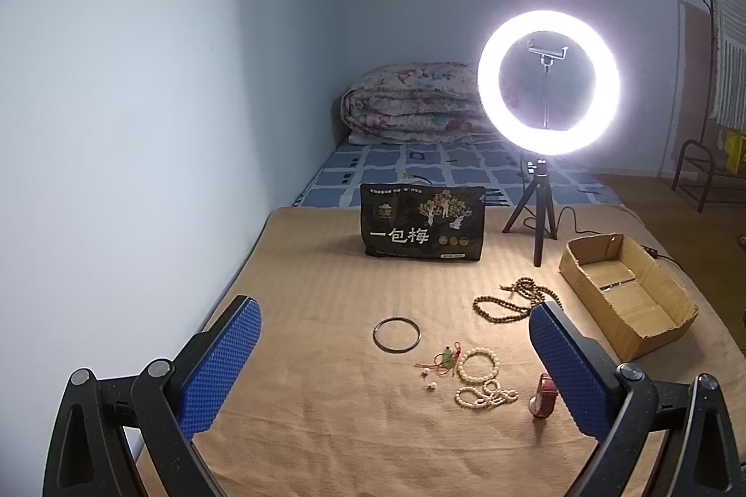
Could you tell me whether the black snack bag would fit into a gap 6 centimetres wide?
No
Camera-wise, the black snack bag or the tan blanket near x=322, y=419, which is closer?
The tan blanket
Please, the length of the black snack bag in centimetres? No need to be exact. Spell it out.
Twenty-three centimetres
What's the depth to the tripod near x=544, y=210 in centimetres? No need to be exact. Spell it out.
Fifty-nine centimetres
